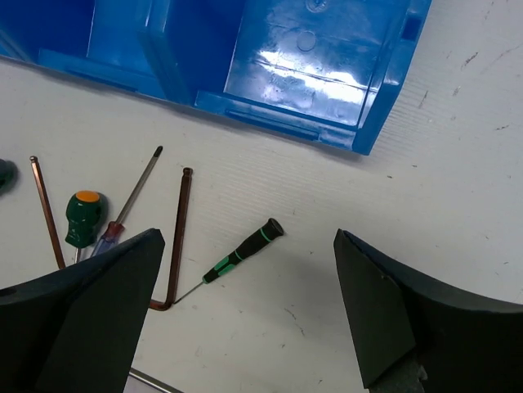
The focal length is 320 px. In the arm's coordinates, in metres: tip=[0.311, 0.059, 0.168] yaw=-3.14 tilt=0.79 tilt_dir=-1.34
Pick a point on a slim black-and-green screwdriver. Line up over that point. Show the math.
Slim black-and-green screwdriver: at (271, 231)
Where the gripper would land: (292, 200)
Offset right in the picture ≈ -0.017 m
Offset up in the picture ≈ -0.029 m
Picture right, in the arm's axes = (cos(yaw), sin(yaw)) = (cos(-3.14), sin(-3.14)) = (-1.000, -0.002)
Picture up, in the arm's axes = (-sin(yaw), cos(yaw)) = (0.002, -1.000)
Move = offset right · picture right + offset up · picture up = -0.017 · (-1.000, -0.002) + (-0.029) · (0.002, -1.000) = (0.017, 0.029) m
New position = tip + move = (0.311, 0.059) + (0.017, 0.029) = (0.328, 0.088) m
Length of the move = √(0.017² + 0.029²) = 0.034 m
Already lined up (within 0.02 m)? 0.034 ≥ 0.02, so no
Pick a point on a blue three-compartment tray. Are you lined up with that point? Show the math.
Blue three-compartment tray: at (311, 70)
Where the gripper would land: (292, 200)
Offset right in the picture ≈ 0.016 m
Offset up in the picture ≈ 0.115 m
Picture right, in the arm's axes = (cos(yaw), sin(yaw)) = (cos(-3.14), sin(-3.14)) = (-1.000, -0.002)
Picture up, in the arm's axes = (-sin(yaw), cos(yaw)) = (0.002, -1.000)
Move = offset right · picture right + offset up · picture up = 0.016 · (-1.000, -0.002) + 0.115 · (0.002, -1.000) = (-0.016, -0.115) m
New position = tip + move = (0.311, 0.059) + (-0.016, -0.115) = (0.295, -0.056) m
Length of the move = √((-0.016)² + (-0.115)²) = 0.116 m
Lined up (within 0.02 m)? 0.116 ≥ 0.02, so no
